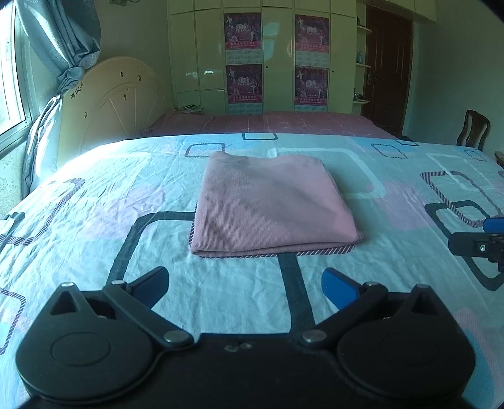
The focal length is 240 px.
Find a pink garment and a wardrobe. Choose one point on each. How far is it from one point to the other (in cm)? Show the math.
Pink garment: at (271, 204), depth: about 37.2 cm
Wardrobe: at (274, 57), depth: about 209.9 cm
Difference across the image: about 167.9 cm
Depth difference = 209.9 - 37.2 = 172.7 cm
Straight-line distance = sqrt(difference across the image^2 + depth difference^2) = sqrt(167.9^2 + 172.7^2) = 240.9 cm
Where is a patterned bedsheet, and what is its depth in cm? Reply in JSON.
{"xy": [94, 220], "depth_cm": 36.9}
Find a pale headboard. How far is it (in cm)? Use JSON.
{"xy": [117, 101], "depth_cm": 114.2}
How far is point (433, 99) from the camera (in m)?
2.19
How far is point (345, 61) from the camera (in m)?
2.10
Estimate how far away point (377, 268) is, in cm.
28.3
